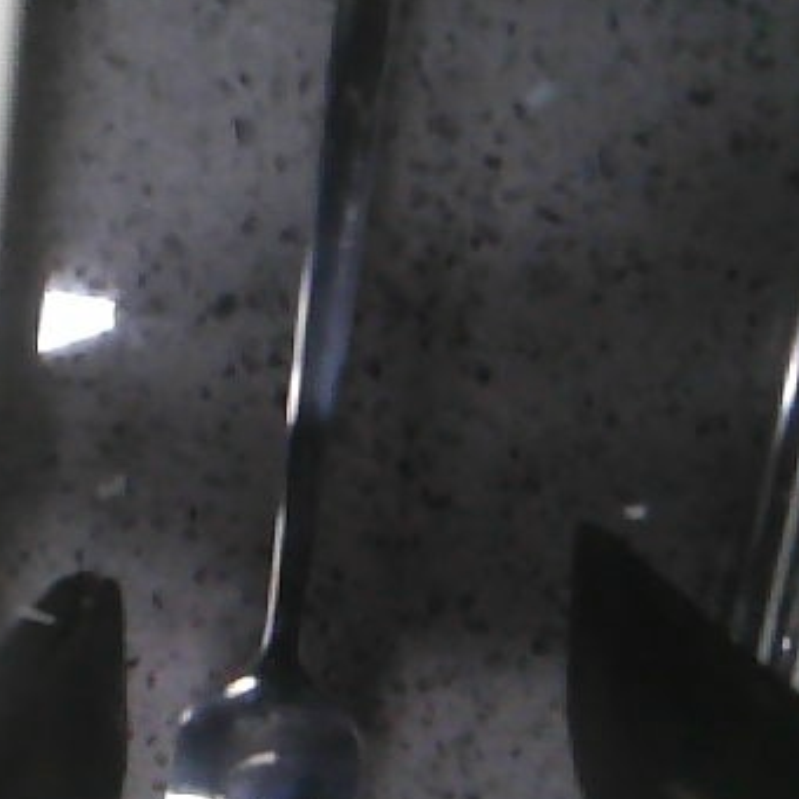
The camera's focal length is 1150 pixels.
1. If I poke the fork at column 262, row 786 on its right side, will it slide toward the centre of the photo? Return JSON.
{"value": "no"}
2. Would a line sliding down from the top of the photo reach the shiny metal handle at column 334, row 271 before the fork at column 262, row 786? Return JSON.
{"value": "yes"}
